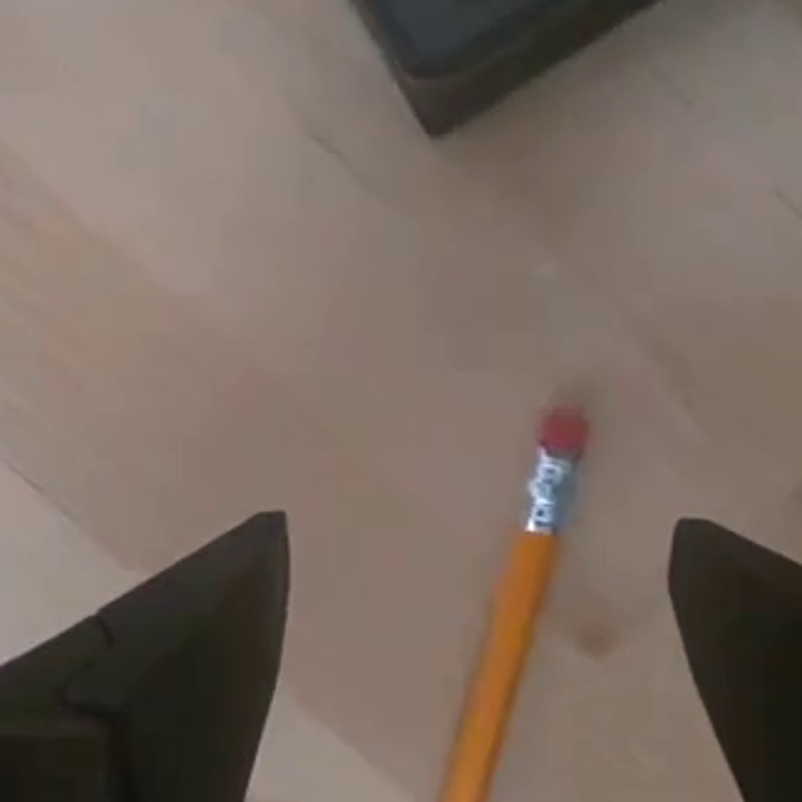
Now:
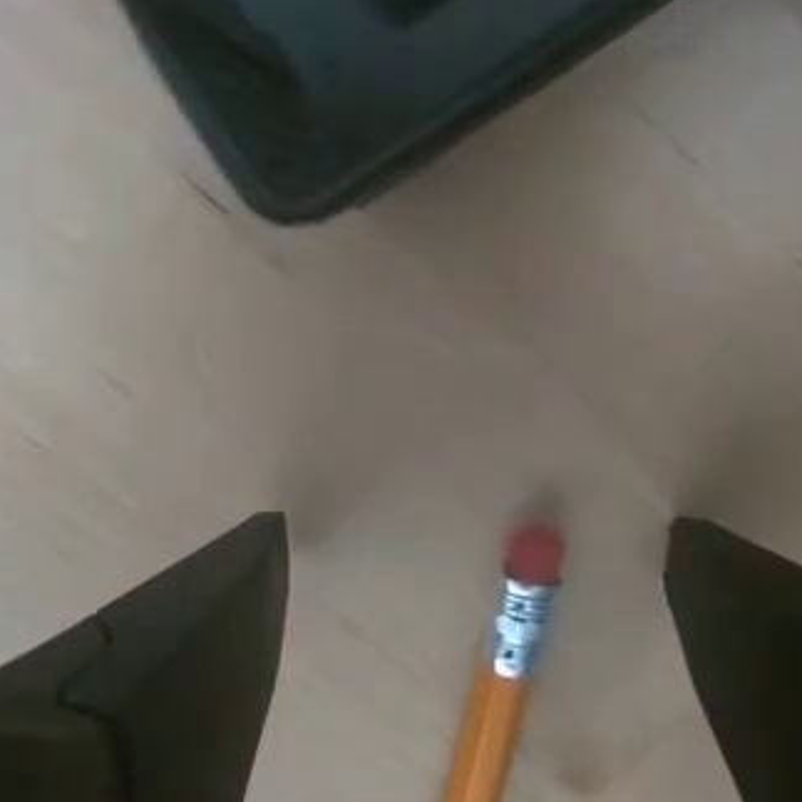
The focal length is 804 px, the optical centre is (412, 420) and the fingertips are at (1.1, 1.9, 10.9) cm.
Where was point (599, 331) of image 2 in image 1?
[620, 246]
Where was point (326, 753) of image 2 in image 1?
[379, 605]
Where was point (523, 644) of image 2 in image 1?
[553, 503]
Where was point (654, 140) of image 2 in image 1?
[668, 96]
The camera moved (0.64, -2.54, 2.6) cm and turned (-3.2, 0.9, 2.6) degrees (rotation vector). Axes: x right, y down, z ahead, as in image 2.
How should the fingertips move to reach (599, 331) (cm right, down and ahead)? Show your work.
Same point in image 1: (620, 246)
Lens distortion: small
Corrected for the turn = (620, 246) rotated by (3.2, -0.9, -2.6) degrees = (600, 190)
Parallax in y = 190 - 331 = -141 px
Pixels from centre = 190 - 420 = -230 px
Depth = (focal length × move down - pixels from centre × move ahead) / parallax = (804 × (-2.54) - (-230) × 2.6) / (-141) = (-2042.16 - (-598)) / (-141) = -1444.16 / (-141) = 10.2 cm
Right of the camera = (x - centre x) × depth / focal length = (599 - 412) × 10.2 / 804 = 2.4 cm
Down from the camera = (y - centre y) × depth / focal length = (331 - 420) × 10.2 / 804 = -1.1 cm
From the fingertips = (right, down, depth) - fingertips = (2.4, -1.1, 10.2) - (1.1, 1.9, 10.9) = (1.3, -3.0, -0.7) cm
Is that point where the fingertips would close? no
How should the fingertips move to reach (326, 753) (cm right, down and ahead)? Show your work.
Same point in image 1: (379, 605)
Lens distortion: small
Corrected for the turn = (379, 605) rotated by (3.2, -0.9, -2.6) degrees = (374, 560)
Parallax in y = 560 - 753 = -193 px
Pixels from centre = 560 - 420 = 140 px
Depth = (focal length × move down - pixels from centre × move ahead) / parallax = (804 × (-2.54) - 140 × 2.6) / (-193) = (-2042.16 - 364) / (-193) = -2406.16 / (-193) = 12.5 cm
Right of the camera = (x - centre x) × depth / focal length = (326 - 412) × 12.5 / 804 = -1.3 cm
Down from the camera = (y - centre y) × depth / focal length = (753 - 420) × 12.5 / 804 = 5.2 cm
From the fingertips = (right, down, depth) - fingertips = (-1.3, 5.2, 12.5) - (1.1, 1.9, 10.9) = (-2.4, 3.3, 1.6) cm
Is that point where the fingertips would close? no
